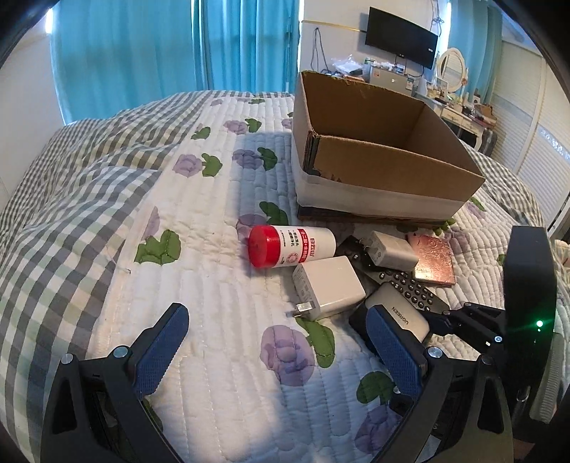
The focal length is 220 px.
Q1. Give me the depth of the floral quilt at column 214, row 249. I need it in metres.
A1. ~0.17 metres

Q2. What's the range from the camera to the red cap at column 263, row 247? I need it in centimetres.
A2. ~17 centimetres

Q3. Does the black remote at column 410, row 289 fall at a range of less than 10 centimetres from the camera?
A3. nope

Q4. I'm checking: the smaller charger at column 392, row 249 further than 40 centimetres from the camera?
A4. nope

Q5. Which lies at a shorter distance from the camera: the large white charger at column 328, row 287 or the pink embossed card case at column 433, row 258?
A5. the large white charger

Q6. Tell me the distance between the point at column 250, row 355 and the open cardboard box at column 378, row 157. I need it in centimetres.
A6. ~18 centimetres

